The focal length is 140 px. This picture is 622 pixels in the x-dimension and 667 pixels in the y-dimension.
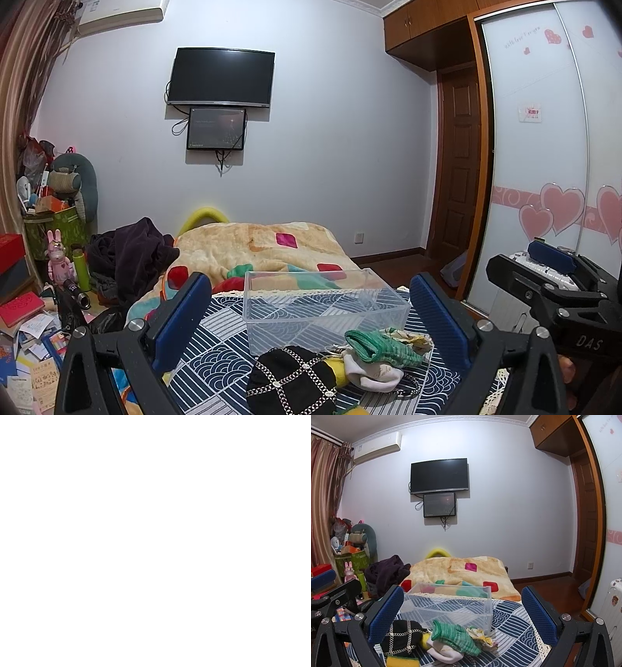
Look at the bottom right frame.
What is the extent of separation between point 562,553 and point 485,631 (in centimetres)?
214.1

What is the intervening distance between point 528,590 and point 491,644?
0.649ft

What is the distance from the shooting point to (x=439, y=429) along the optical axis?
152.4 centimetres

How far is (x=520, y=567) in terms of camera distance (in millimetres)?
1841

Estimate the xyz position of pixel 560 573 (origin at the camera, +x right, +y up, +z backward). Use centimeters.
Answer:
(155.8, -51.1, -189.2)

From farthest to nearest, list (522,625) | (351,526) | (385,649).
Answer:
(351,526) > (522,625) > (385,649)

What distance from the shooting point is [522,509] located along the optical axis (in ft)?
5.660

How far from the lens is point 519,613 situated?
1.182ft

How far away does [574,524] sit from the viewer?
1.775 meters

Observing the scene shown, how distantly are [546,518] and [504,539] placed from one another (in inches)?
28.16

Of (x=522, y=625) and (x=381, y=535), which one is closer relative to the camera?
(x=522, y=625)

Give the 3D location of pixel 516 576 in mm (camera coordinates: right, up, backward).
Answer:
(717, -499, -1860)

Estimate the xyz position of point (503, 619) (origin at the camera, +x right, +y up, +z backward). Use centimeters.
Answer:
(11.1, -22.8, -35.7)

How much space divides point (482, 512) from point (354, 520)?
188.8 cm

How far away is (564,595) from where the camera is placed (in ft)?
4.431

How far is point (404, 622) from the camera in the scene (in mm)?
267

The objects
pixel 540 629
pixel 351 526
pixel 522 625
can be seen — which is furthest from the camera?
pixel 351 526

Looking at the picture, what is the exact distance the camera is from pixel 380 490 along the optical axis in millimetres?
1597

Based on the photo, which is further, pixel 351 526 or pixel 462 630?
pixel 351 526

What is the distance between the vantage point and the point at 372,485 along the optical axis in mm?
1578

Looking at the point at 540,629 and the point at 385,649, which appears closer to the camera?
the point at 540,629

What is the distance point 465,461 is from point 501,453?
0.532 m

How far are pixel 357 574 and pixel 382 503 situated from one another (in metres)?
1.089
